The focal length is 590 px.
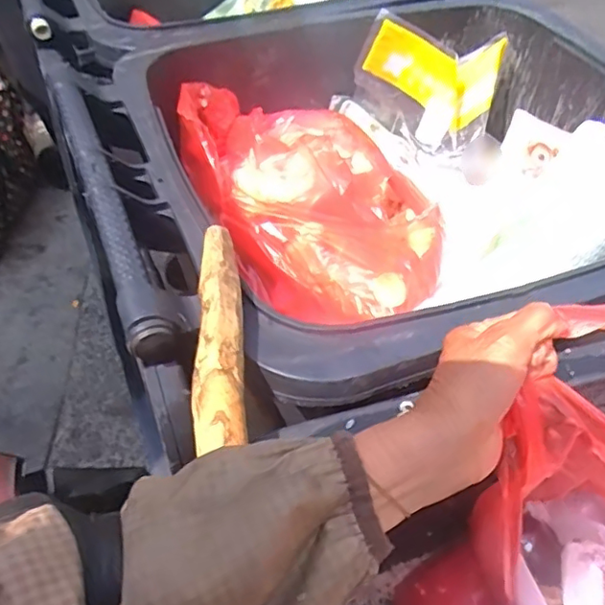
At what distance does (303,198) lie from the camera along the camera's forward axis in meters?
0.690

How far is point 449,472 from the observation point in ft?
0.940

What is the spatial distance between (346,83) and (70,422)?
1.105 metres

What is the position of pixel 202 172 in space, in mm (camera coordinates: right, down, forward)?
(-121, -159, 742)

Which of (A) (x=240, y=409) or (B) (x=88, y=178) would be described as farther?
(B) (x=88, y=178)

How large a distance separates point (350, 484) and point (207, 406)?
0.450ft

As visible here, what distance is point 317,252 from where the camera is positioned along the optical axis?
69.7 centimetres

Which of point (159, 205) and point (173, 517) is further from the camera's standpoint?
point (159, 205)

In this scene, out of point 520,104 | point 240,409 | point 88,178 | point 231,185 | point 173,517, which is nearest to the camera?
point 173,517

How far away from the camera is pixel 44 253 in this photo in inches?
72.22

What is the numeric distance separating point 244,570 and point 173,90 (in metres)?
0.662

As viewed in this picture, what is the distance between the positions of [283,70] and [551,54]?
363 mm

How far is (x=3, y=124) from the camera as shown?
1550 millimetres

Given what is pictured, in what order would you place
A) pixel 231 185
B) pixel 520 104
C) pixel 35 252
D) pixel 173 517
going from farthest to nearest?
pixel 35 252
pixel 520 104
pixel 231 185
pixel 173 517

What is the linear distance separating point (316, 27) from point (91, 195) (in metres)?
0.410

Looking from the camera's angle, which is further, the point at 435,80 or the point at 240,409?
the point at 435,80

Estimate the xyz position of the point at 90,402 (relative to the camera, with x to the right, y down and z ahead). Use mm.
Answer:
(-548, 261, 1537)

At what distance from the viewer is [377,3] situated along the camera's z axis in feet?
2.611

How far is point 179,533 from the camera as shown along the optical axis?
259 mm

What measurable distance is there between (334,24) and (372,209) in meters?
0.264

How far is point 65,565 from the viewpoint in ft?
0.839

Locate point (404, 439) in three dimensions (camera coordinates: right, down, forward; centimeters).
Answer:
(5.1, 6.9, 28.9)

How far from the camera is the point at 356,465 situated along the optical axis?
0.929 feet
